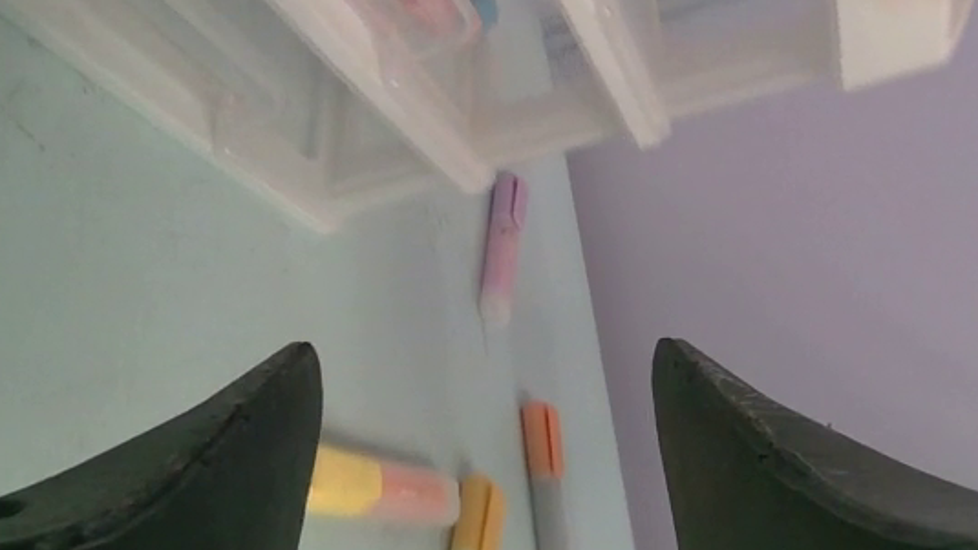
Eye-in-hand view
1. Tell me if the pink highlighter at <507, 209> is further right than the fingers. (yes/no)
Yes
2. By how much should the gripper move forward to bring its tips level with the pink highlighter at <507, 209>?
Roughly 26.2 centimeters
